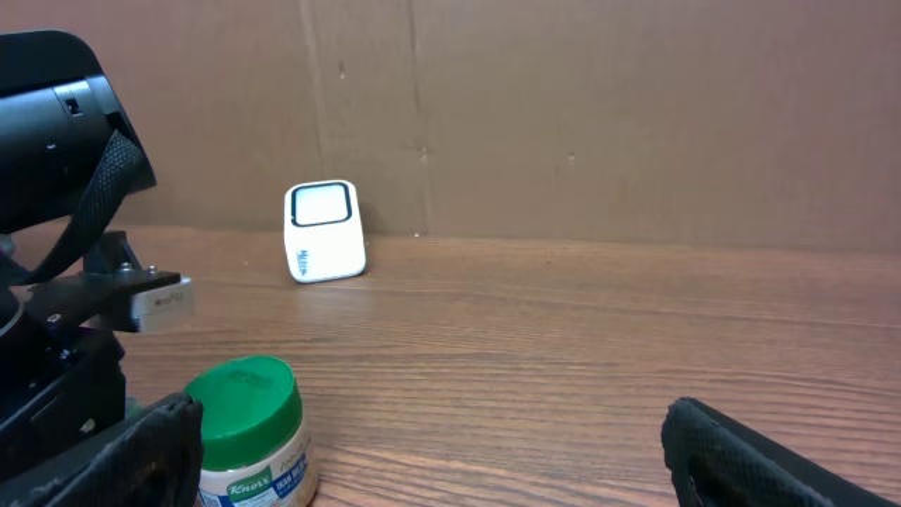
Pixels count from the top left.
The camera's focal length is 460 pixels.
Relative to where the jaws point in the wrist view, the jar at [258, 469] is 13.4 cm down.
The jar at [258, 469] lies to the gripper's left.
